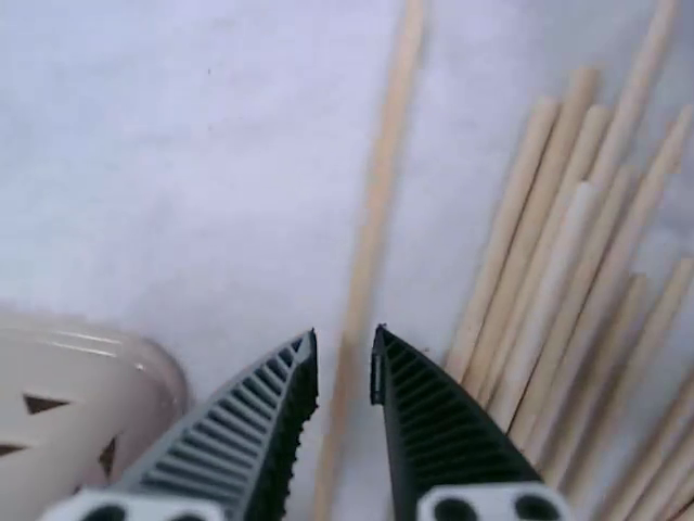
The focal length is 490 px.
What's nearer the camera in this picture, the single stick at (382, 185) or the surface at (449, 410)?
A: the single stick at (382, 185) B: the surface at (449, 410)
B
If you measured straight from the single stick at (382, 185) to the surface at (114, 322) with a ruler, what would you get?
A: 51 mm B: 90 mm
B
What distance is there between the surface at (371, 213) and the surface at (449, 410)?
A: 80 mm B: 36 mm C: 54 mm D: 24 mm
C
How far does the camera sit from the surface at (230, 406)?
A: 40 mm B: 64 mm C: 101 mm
C
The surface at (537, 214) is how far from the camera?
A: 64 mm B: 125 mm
B
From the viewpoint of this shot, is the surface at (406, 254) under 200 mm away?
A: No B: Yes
B
